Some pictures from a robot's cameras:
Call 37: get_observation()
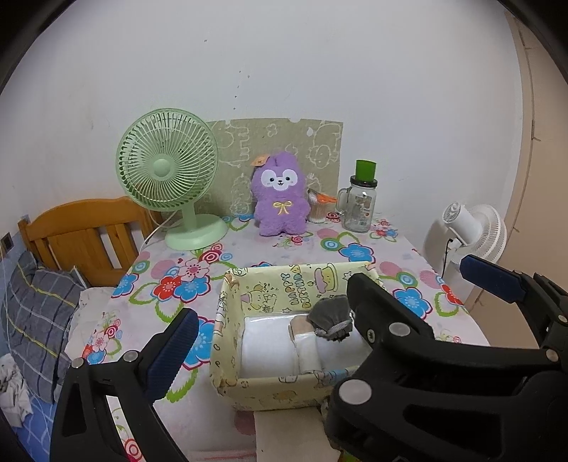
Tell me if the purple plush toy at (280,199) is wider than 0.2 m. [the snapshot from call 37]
No
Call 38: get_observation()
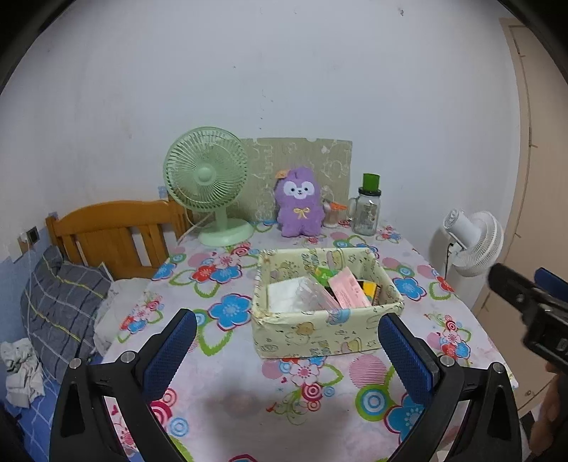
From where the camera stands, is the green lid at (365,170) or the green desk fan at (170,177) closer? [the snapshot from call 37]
The green desk fan
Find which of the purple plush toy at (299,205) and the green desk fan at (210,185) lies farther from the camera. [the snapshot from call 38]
The purple plush toy
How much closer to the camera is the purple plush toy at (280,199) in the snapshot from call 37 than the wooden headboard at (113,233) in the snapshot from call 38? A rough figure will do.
0.19 m
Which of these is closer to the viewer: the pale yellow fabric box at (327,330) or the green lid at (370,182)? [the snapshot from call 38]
The pale yellow fabric box
